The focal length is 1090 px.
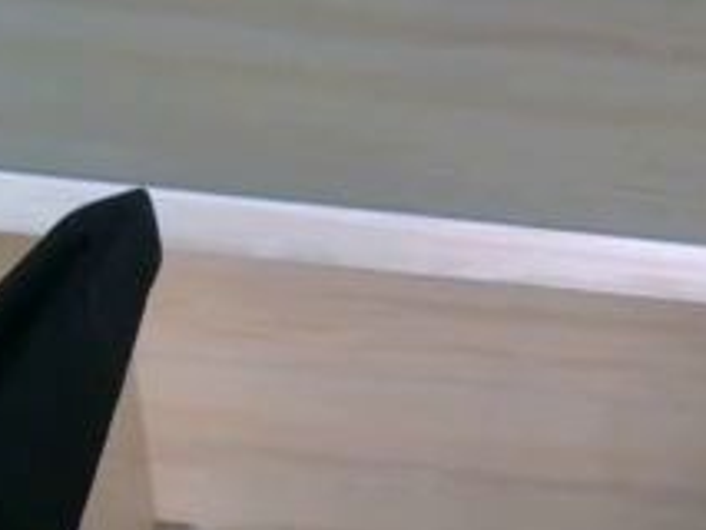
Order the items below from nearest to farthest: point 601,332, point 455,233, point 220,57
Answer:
point 455,233 < point 220,57 < point 601,332

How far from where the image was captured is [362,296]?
0.89 m

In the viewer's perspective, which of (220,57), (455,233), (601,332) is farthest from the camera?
(601,332)

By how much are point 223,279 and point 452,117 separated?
58.9cm

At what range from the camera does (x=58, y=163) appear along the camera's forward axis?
317 mm

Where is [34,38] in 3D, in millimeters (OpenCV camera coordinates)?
(-103, -74, 377)

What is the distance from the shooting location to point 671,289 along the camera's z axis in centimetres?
29.0

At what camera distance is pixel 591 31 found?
385mm

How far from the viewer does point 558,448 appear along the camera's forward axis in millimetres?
958

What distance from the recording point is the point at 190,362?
96.0cm

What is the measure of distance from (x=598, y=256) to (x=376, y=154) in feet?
0.24

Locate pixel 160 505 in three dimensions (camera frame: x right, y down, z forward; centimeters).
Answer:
(-17.9, 23.1, 107.7)

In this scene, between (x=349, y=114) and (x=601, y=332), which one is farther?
(x=601, y=332)

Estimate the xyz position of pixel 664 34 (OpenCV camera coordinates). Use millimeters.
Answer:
(112, -83, 384)

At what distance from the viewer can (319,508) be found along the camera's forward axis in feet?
3.44

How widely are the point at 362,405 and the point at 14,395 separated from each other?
872 mm

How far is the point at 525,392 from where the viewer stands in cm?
92.3

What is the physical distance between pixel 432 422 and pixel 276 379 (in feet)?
0.46

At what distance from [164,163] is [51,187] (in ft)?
0.10

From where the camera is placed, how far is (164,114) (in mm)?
338

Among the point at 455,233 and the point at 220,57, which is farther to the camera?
the point at 220,57

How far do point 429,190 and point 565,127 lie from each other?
5.5cm
